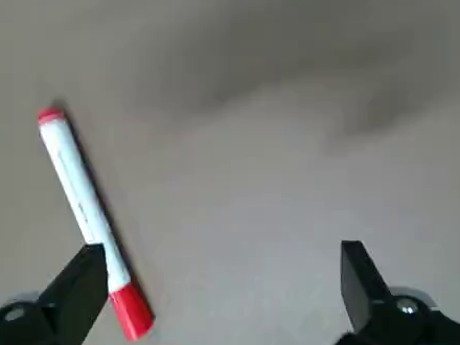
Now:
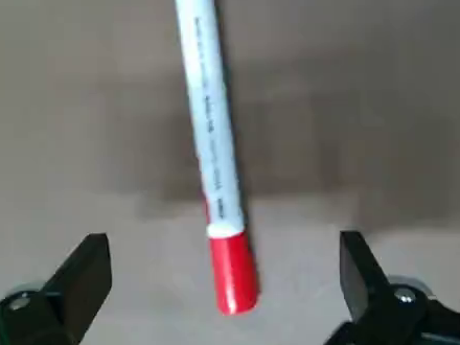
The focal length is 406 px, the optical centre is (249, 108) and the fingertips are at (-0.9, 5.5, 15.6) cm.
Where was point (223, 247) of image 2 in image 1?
[118, 295]
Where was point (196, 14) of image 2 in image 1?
[58, 148]
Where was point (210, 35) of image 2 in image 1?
[73, 157]
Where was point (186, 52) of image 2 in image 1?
[59, 175]
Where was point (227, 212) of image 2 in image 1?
[112, 268]
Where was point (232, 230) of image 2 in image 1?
[121, 282]
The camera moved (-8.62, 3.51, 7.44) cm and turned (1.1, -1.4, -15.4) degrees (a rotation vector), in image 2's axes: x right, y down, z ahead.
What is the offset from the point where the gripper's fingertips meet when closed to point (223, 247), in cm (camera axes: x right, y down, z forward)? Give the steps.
Match in image 1: (118, 295)
Lens distortion: small
With the camera's turn undone = (118, 295) rotated by (-1.1, 1.4, 15.4) degrees = (82, 262)
Shift in x = 82 − 223 = -141 px
Pixels from centre = 82 − 249 = -167 px
Depth = (focal length × move right − pixels from centre × move ahead) ÷ shift = (406 × (-8.62) − (-167) × 7.44) ÷ (-141) = (-3499.72 − (-1242.48)) ÷ (-141) = -2257.24 ÷ (-141) = 16.0 cm
Right of the camera = (x − centre x) × depth ÷ focal length = (223 − 249) × 16.0 ÷ 406 = -1.0 cm
Down from the camera = (y − centre y) × depth ÷ focal length = (247 − 108) × 16.0 ÷ 406 = 5.5 cm
From the fingertips = (right, down, depth) − fingertips = (-1.0, 5.5, 16.0) − (-0.9, 5.5, 15.6) = (-0.1, 0.0, 0.4) cm
Would the fingertips close on that exact spot? yes
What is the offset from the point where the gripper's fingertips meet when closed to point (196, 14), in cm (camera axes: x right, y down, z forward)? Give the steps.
Match in image 1: (58, 148)
Lens distortion: small
With the camera's turn undone = (58, 148) rotated by (-1.1, 1.4, 15.4) degrees = (65, 105)
Shift in x = 65 − 196 = -131 px
Pixels from centre = 65 − 249 = -184 px
Depth = (focal length × move right − pixels from centre × move ahead) ÷ shift = (406 × (-8.62) − (-184) × 7.44) ÷ (-131) = (-3499.72 − (-1368.96)) ÷ (-131) = -2130.76 ÷ (-131) = 16.3 cm
Right of the camera = (x − centre x) × depth ÷ focal length = (196 − 249) × 16.3 ÷ 406 = -2.1 cm
Down from the camera = (y − centre y) × depth ÷ focal length = (14 − 108) × 16.3 ÷ 406 = -3.8 cm
From the fingertips = (right, down, depth) − fingertips = (-2.1, -3.8, 16.3) − (-0.9, 5.5, 15.6) = (-1.2, -9.3, 0.7) cm
Would the fingertips close on that exact spot? no
